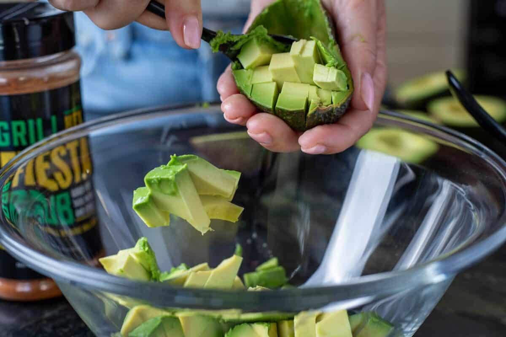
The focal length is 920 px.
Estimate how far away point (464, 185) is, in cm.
46.4
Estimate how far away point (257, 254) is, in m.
0.522
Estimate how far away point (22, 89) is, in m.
0.478
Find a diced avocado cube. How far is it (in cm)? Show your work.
Position in the image: (177, 194)
Opposite edges: (156, 167), (207, 230)
Size in the image = √((207 - 156)² + (230 - 167)²) = 81 px
True size ≈ 3.7 cm
Distance = focal length × true size / size in the image = 920 × 3.7 / 81 = 42.0 cm
